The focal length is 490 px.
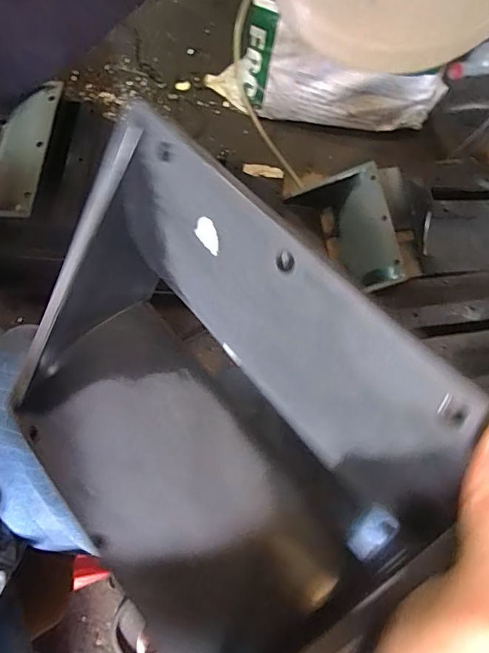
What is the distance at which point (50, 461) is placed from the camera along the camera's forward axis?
0.320 meters

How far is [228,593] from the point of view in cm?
28.2

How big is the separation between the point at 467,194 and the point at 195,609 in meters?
0.778

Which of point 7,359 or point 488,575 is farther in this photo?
point 7,359

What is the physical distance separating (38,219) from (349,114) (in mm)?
650

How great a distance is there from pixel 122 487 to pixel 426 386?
19.6 cm

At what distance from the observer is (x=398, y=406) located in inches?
7.15

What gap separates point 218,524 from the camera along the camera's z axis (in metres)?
0.273

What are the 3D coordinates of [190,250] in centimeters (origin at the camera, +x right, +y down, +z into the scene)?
(-2.7, -3.9, 24.7)

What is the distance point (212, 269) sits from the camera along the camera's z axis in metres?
0.239

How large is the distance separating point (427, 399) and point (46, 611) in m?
0.593

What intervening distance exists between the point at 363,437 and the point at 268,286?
75 mm

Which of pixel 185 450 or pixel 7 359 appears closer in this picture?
pixel 185 450

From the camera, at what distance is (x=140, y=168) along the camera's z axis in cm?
24.9

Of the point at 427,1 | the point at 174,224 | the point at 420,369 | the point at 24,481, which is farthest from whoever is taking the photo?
the point at 24,481

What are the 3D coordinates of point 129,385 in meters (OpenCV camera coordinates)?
(-0.072, 0.037, 0.314)

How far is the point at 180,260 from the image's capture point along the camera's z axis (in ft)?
0.856

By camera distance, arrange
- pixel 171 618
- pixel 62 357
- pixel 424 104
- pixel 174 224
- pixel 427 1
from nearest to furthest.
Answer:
pixel 427 1, pixel 174 224, pixel 171 618, pixel 62 357, pixel 424 104

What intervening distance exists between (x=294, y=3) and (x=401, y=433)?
150 millimetres

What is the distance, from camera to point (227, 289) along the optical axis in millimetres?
235

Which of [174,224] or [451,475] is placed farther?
[174,224]

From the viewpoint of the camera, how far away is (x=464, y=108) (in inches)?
40.31

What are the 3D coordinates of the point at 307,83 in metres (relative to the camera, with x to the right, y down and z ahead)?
(0.124, -0.478, 0.945)
